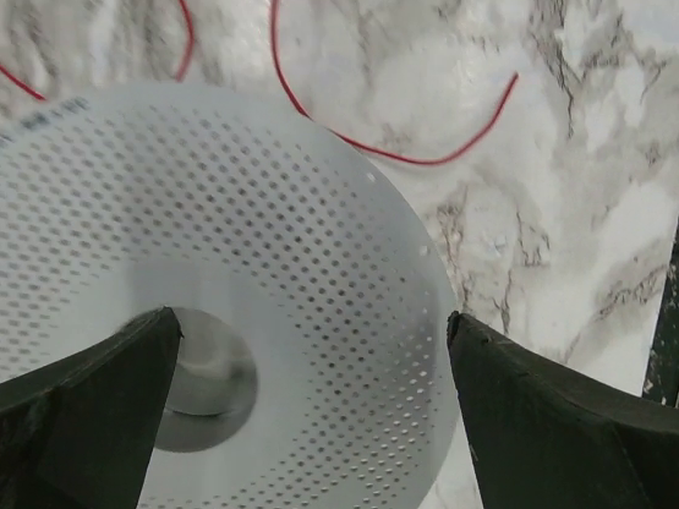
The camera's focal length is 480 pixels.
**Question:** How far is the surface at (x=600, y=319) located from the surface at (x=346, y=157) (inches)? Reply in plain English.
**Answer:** That's roughly 6.5 in.

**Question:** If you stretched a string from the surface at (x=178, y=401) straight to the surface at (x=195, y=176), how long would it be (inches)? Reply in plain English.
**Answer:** Looks like 3.6 in.

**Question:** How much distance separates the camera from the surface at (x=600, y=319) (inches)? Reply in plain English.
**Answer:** Looks like 9.4 in.

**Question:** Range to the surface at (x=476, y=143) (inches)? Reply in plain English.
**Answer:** It's about 8.7 in away.

